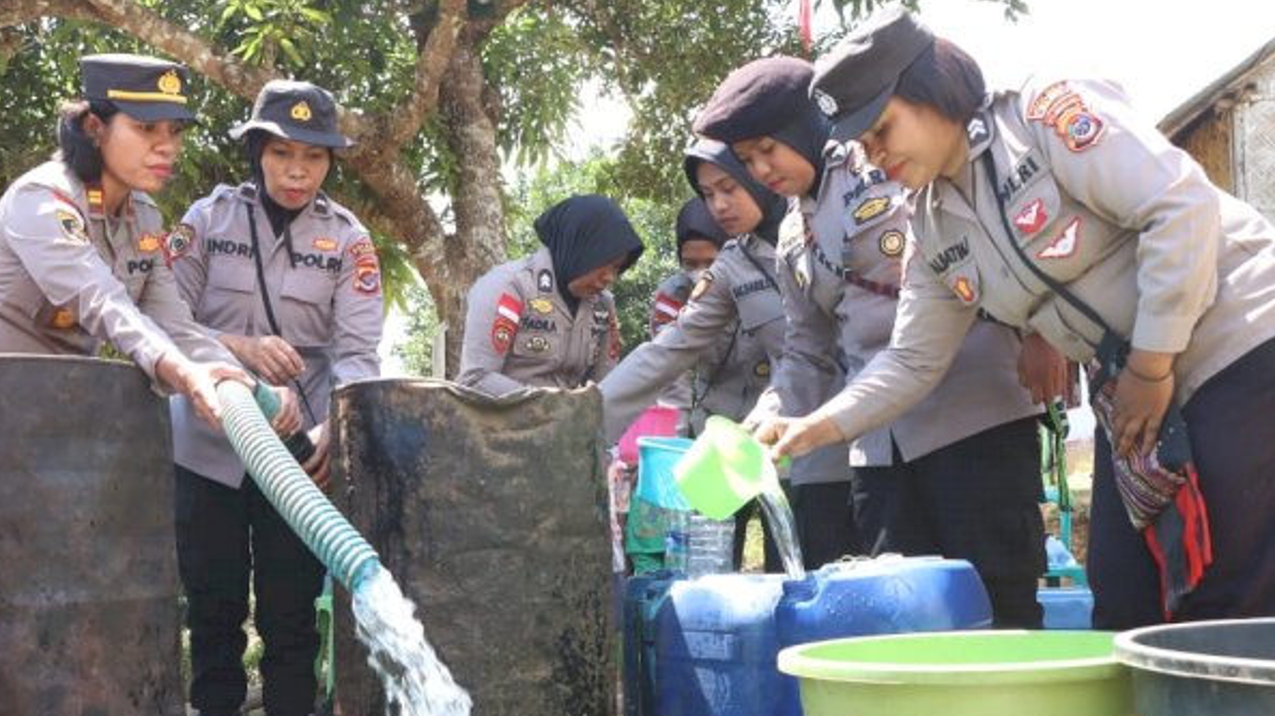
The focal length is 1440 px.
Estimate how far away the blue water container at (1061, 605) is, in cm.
403.5
